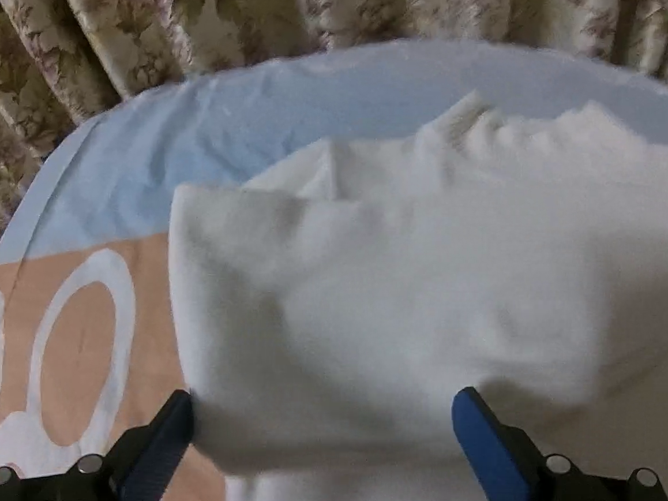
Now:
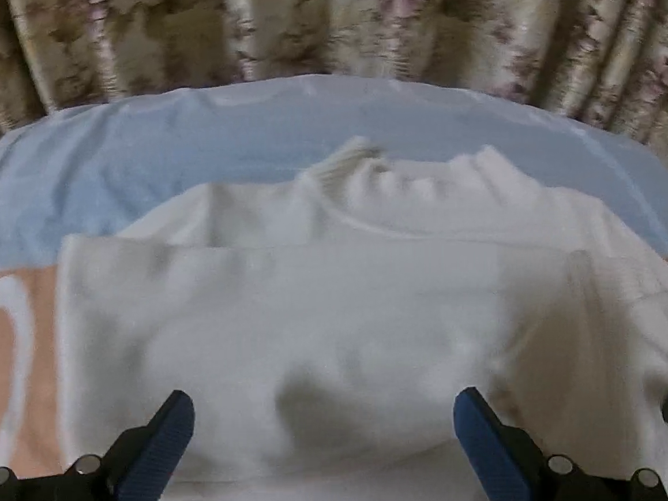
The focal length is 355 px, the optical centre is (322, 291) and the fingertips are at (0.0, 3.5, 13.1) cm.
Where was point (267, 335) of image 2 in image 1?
[417, 288]
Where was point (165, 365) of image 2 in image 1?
[305, 322]
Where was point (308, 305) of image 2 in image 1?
[457, 256]
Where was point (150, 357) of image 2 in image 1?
[288, 313]
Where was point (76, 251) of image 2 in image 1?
[190, 202]
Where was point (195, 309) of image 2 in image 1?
[333, 262]
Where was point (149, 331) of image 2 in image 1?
[284, 286]
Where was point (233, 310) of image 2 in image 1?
[378, 262]
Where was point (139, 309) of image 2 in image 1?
[269, 263]
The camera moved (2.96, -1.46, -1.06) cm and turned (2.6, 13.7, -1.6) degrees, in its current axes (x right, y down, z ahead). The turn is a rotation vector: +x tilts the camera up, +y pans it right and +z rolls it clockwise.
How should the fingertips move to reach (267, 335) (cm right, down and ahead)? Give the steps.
Match in image 1: (417, 288)
Lens distortion: small
Corrected for the turn = (417, 288) rotated by (-2.6, -13.7, 1.6) degrees = (330, 305)
Shift in x = 330 - 267 = 63 px
Pixels from centre = 330 - 322 = 8 px
Depth = (focal length * move right - pixels from centre * move ahead) / shift = (355 * 2.96 - 8 * (-1.06)) / 63 = (1050.8 - (-8.48)) / 63 = 1059.28 / 63 = 16.8 cm
Right of the camera = (x - centre x) * depth / focal length = (267 - 322) * 16.8 / 355 = -2.6 cm
Down from the camera = (y - centre y) * depth / focal length = (335 - 291) * 16.8 / 355 = 2.1 cm
From the fingertips = (right, down, depth) - fingertips = (-2.6, 2.1, 16.8) - (0.0, 3.5, 13.1) = (-2.6, -1.4, 3.7) cm
Between the fingers? no
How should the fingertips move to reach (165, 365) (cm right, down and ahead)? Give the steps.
Match in image 1: (305, 322)
Lens distortion: too large to triangulate
Estimated depth ~ 14.8 cm
Right of the camera ~ -7.1 cm
Down from the camera ~ 3.3 cm
From the fingertips = (right, down, depth) - fingertips = (-7.1, 3.3, 14.8) - (0.0, 3.5, 13.1) = (-7.1, -0.2, 1.7) cm
Between the fingers? no
